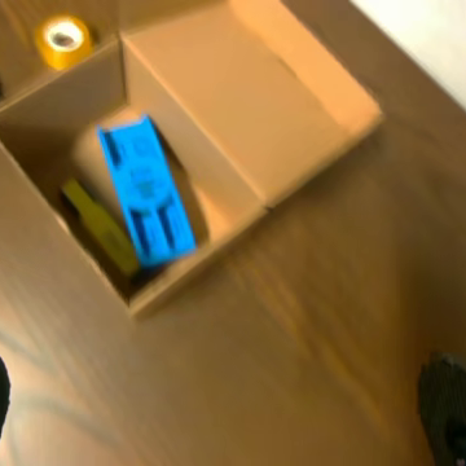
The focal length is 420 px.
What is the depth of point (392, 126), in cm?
48.3
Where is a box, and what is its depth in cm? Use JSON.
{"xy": [260, 110], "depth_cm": 36.9}
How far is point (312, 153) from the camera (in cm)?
36.6
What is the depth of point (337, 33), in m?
0.508
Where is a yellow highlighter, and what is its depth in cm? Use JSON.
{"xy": [100, 224], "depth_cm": 39.3}
